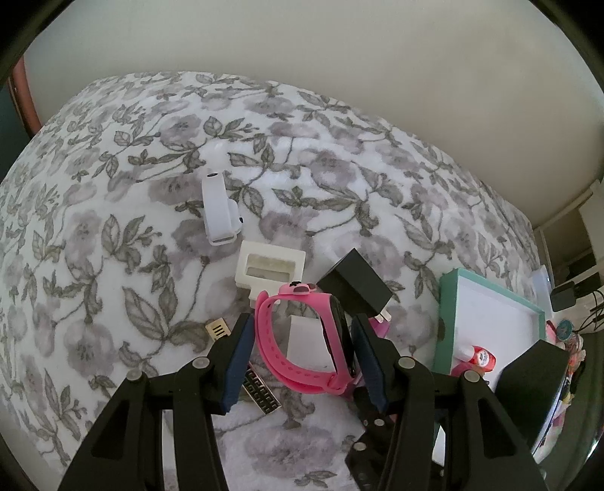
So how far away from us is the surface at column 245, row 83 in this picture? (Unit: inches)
Roughly 12.5 inches from the viewpoint.
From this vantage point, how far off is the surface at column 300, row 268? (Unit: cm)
I'd estimate 17.8 centimeters.
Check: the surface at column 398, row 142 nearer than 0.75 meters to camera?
yes
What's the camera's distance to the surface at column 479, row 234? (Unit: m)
The surface at column 479, row 234 sits about 0.270 meters away.
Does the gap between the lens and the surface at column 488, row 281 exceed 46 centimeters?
no
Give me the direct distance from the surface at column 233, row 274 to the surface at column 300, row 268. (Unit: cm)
Somewhere around 6.0 centimeters.
